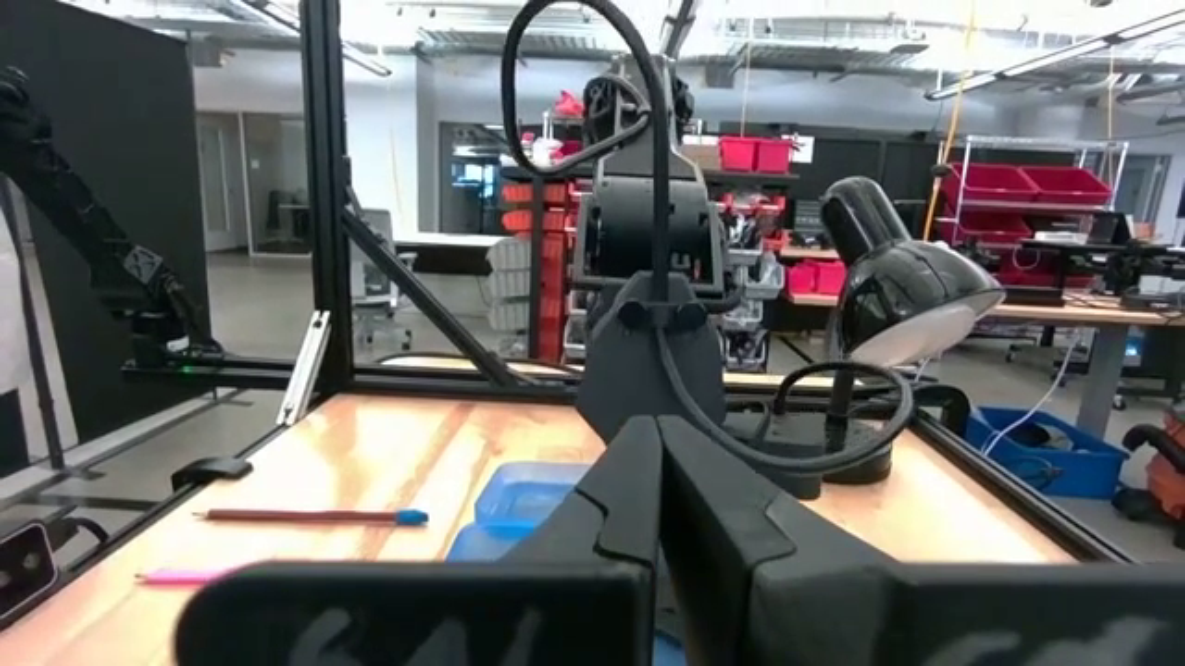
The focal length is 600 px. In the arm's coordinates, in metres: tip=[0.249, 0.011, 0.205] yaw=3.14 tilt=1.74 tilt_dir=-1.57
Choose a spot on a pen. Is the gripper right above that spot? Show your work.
Pen: pixel (404, 517)
Where the gripper would land: below the picture
Error right in the picture ≈ -0.154 m
Error up in the picture ≈ 0.332 m
Picture right, in the arm's axes = (cos(yaw), sin(yaw)) = (cos(3.14), sin(3.14)) = (-1.000, 0.002)
Picture up, in the arm's axes = (-sin(yaw), cos(yaw)) = (-0.002, -1.000)
Move = error right × picture right + error up × picture up = -0.154 × (-1.000, 0.002) + 0.332 × (-0.002, -1.000) = (0.153, -0.332) m
Goal = tip + move = (0.249, 0.011) + (0.153, -0.332) = (0.402, -0.321) m
Length of the move = √(0.153² + (-0.332)²) = 0.366 m
Lined up (within 0.02 m)? 0.366 ≥ 0.02, so no
